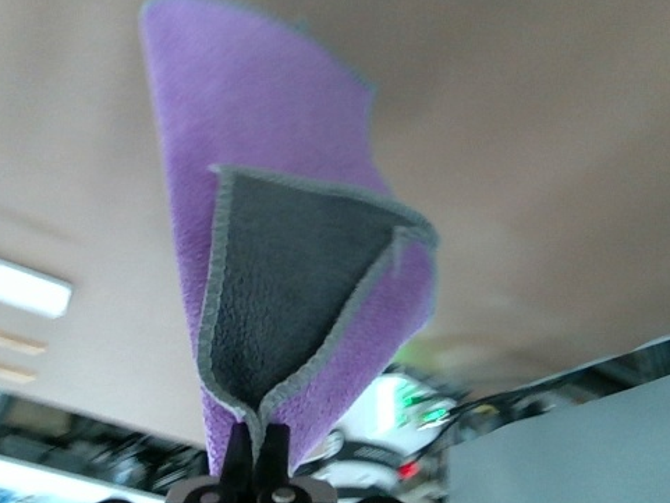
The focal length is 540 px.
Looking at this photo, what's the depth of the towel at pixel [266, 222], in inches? 7.8in
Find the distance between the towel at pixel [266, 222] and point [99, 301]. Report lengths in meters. 0.701m
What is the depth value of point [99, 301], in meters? 0.805m
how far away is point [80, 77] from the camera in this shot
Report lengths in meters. 0.467m
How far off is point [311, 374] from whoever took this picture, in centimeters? 16.8cm
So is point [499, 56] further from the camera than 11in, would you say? yep
